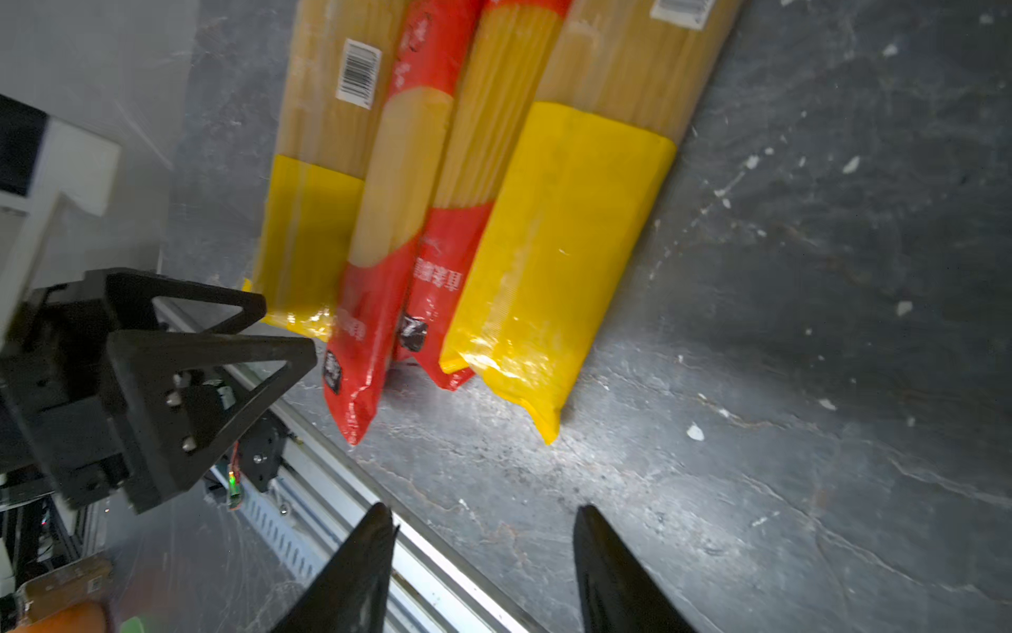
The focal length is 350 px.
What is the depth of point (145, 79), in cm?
46.7
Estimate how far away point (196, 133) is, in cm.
43.4
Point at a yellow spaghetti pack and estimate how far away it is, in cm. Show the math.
Position in the image: (634, 54)
Edge pixels: (509, 163), (644, 221)
Size in the image = √((644 − 509)² + (221 − 163)²) = 147 px
Real size ≈ 7.8 cm
Distance = focal length × real size / size in the image = 350 × 7.8 / 147 = 18.6 cm
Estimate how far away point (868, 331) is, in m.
0.16
